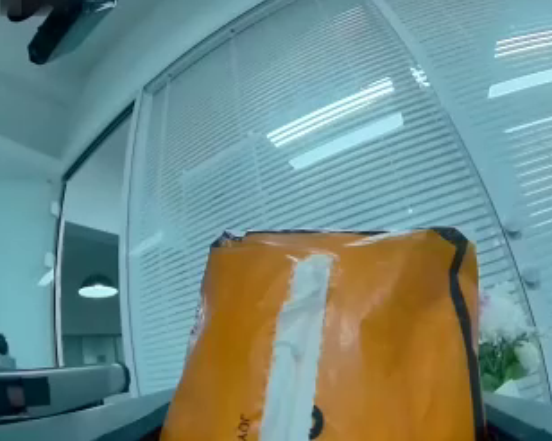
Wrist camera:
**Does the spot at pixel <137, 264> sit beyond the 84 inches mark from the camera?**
No

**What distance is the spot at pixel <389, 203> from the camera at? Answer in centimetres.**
54.6 centimetres

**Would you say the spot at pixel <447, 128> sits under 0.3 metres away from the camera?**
No

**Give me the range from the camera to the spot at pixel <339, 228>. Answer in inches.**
23.3 inches

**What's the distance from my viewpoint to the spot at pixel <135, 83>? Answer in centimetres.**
131.6 centimetres

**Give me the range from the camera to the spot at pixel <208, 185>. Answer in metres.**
0.859 metres

